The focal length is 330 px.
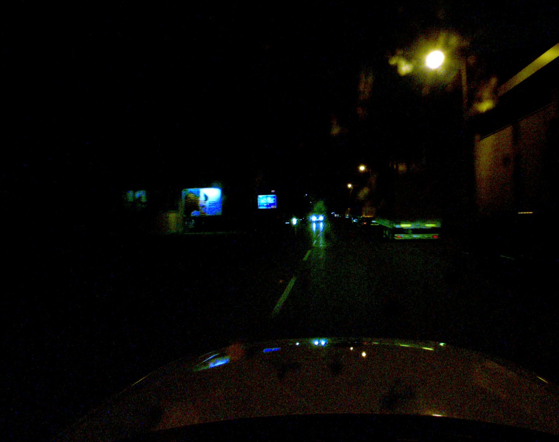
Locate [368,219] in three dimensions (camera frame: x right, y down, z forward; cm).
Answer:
(957, -18, 3482)

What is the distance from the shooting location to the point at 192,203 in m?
33.2

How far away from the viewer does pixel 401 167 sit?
42.8 metres

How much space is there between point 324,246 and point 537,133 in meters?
11.2

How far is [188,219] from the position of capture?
120ft

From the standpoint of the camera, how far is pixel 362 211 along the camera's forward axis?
31739mm

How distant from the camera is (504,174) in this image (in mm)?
16756

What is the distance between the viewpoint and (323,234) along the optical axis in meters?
24.3

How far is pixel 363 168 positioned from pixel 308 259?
5076 centimetres

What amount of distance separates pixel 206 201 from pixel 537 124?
88.5ft

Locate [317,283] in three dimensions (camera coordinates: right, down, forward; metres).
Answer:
(0.82, 1.33, 7.15)

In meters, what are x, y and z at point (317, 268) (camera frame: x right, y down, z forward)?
(1.04, 1.29, 9.22)

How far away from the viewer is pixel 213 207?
108 ft

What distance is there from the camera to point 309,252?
12953 millimetres

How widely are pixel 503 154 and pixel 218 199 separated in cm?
2423

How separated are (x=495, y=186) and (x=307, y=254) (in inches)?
513

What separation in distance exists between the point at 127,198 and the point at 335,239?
16.2m

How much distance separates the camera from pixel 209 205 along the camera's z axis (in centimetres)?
3292
